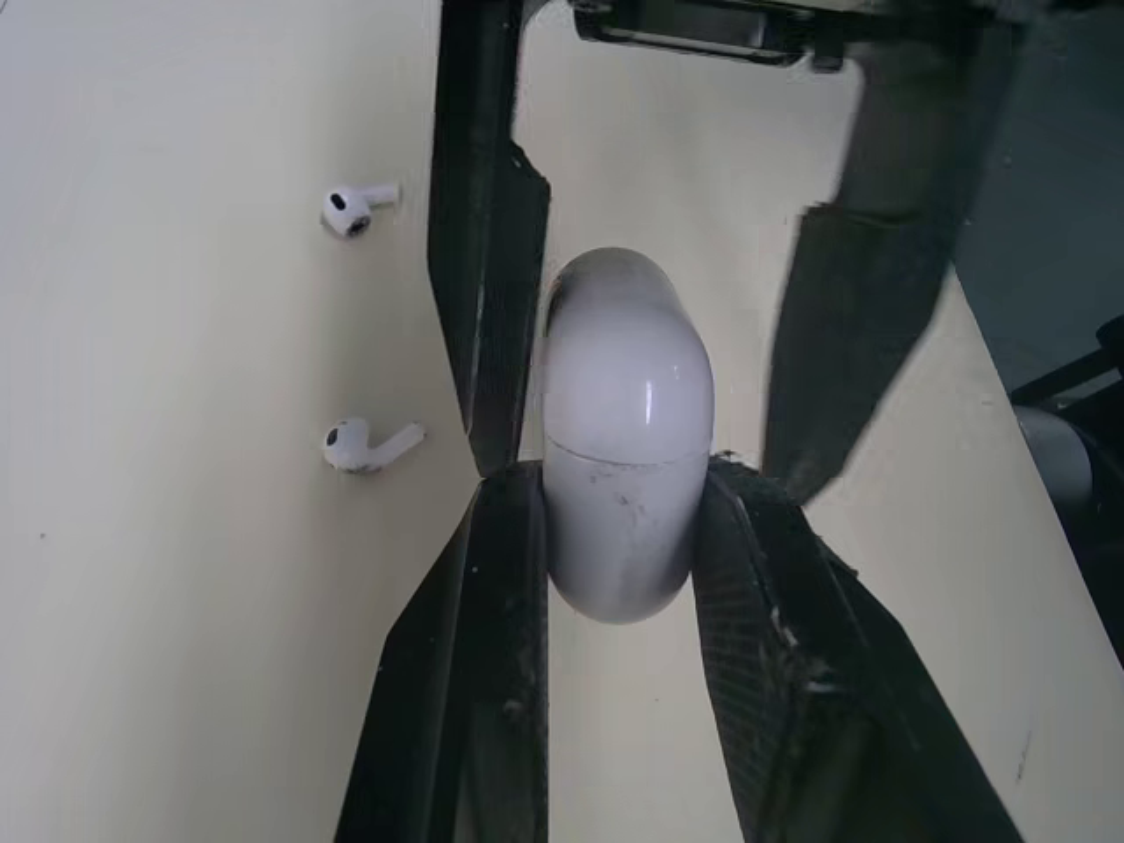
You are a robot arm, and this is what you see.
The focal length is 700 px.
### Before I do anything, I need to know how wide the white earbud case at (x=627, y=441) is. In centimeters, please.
Roughly 2.0 centimeters.

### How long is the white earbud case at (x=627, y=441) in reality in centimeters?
Estimated 5.2 centimeters.

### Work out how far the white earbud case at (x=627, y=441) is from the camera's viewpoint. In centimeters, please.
Close to 7.7 centimeters.

